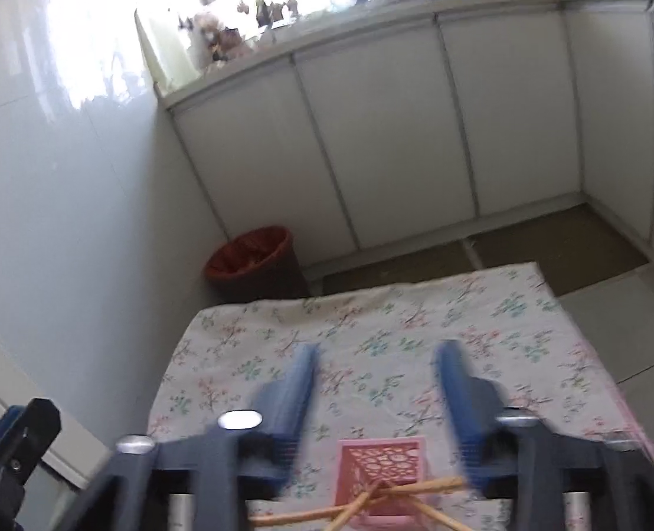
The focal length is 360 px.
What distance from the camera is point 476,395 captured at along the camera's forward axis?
0.078 metres

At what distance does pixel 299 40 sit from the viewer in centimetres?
82.3

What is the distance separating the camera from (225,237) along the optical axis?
3.781 feet

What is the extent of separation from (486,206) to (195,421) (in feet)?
3.320

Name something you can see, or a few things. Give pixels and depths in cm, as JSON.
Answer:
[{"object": "pink holder", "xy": [386, 475], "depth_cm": 26.7}, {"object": "table", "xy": [271, 333], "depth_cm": 58.5}]

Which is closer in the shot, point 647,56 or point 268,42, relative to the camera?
point 647,56

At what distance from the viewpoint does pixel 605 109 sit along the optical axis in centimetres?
71.1

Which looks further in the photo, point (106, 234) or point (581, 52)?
point (581, 52)

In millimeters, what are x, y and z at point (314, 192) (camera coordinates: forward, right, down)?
(1064, -38, -217)

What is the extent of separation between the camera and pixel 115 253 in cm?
66.0

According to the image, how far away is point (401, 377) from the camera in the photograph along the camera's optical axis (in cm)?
43.9

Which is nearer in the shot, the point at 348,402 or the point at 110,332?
the point at 348,402

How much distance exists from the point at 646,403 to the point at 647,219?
50.3 centimetres

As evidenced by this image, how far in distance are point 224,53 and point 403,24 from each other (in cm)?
77.8

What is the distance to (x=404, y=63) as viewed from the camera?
0.845 m

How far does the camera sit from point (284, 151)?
39.35 inches

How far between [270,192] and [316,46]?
1.463 feet

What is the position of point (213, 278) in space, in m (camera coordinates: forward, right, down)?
(0.915, -0.297, 0.035)
